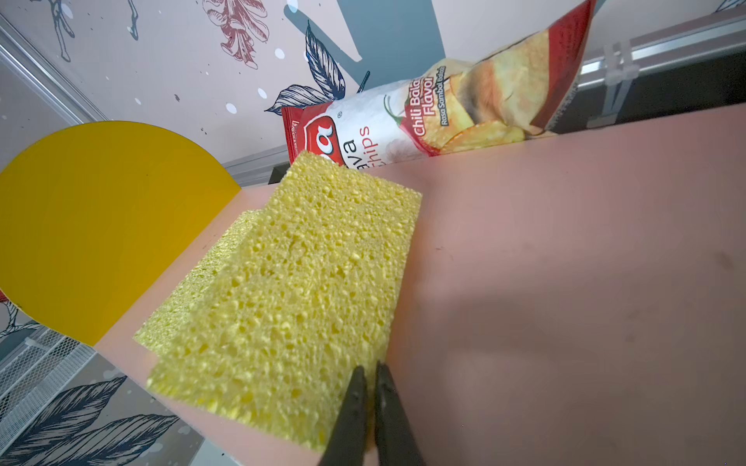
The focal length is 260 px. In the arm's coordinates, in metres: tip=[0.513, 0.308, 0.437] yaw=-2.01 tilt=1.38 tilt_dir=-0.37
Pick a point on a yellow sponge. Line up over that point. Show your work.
Yellow sponge: pixel (293, 316)
Going straight down, the gripper lands at: (384, 397)
Error right in the image ≈ -0.022 m
Error up in the image ≈ 0.016 m
Image right, in the arm's axes = (cos(yaw), sin(yaw)) = (cos(-2.01), sin(-2.01)) = (-0.425, -0.905)
Image up, in the arm's axes = (-sin(yaw), cos(yaw)) = (0.905, -0.425)
Move = error right · image right + error up · image up = -0.022 · (-0.425, -0.905) + 0.016 · (0.905, -0.425) = (0.024, 0.013) m
Goal = tip + move = (0.513, 0.308) + (0.024, 0.013) = (0.537, 0.321) m
Distance to move = √(0.024² + 0.013²) = 0.027 m
Already lined up (within 0.02 m)? 0.027 ≥ 0.02, so no
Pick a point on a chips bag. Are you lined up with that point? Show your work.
Chips bag: pixel (495, 102)
Going straight down, the gripper lands at: (384, 397)
Error right in the image ≈ 0.094 m
Error up in the image ≈ 0.127 m
Image right, in the arm's axes = (cos(yaw), sin(yaw)) = (cos(-2.01), sin(-2.01)) = (-0.425, -0.905)
Image up, in the arm's axes = (-sin(yaw), cos(yaw)) = (0.905, -0.425)
Move = error right · image right + error up · image up = 0.094 · (-0.425, -0.905) + 0.127 · (0.905, -0.425) = (0.075, -0.139) m
Goal = tip + move = (0.513, 0.308) + (0.075, -0.139) = (0.588, 0.169) m
Distance to move = √(0.075² + (-0.139)²) = 0.158 m
Lined up (within 0.02 m)? 0.158 ≥ 0.02, so no
